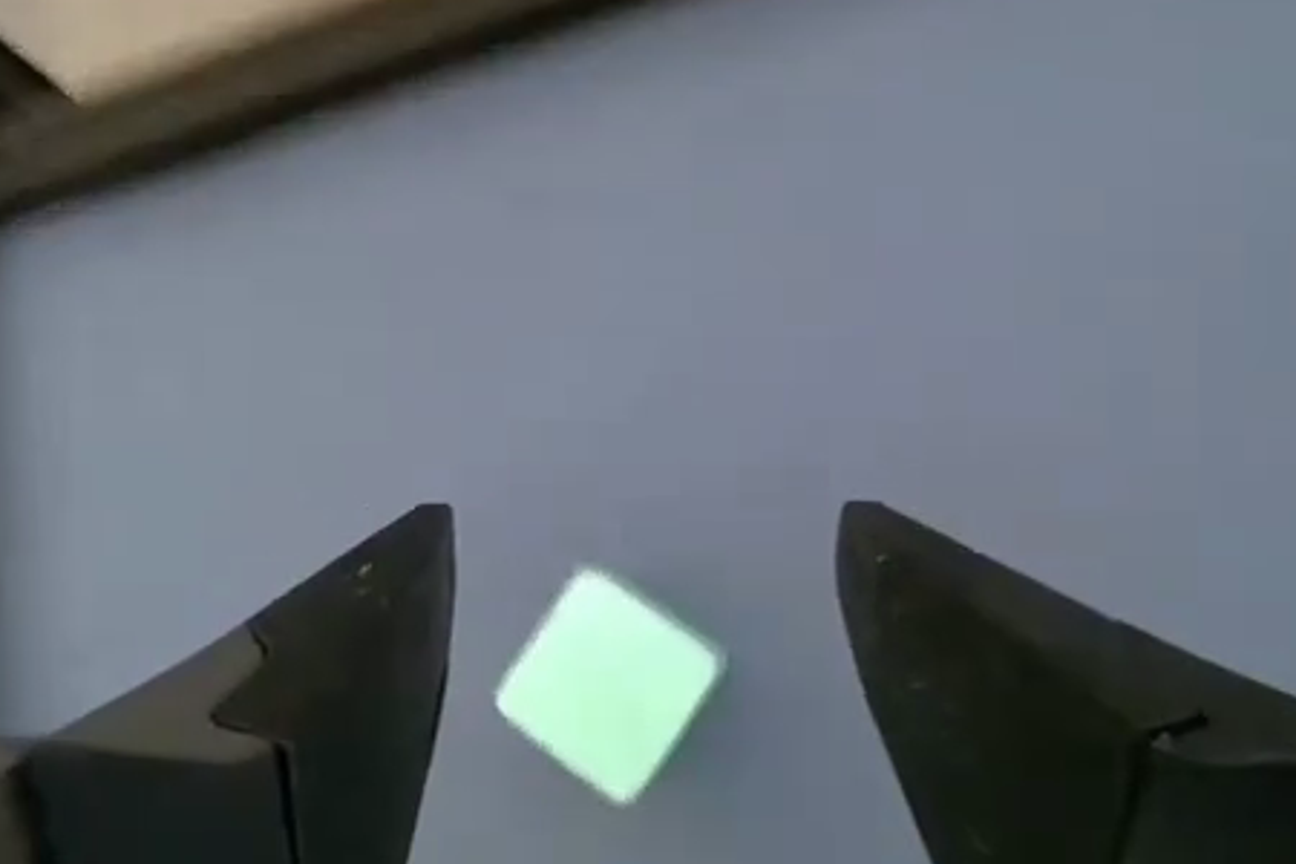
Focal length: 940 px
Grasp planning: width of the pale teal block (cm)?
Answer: 3.0 cm.
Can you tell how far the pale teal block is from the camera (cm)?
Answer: 16.2 cm.
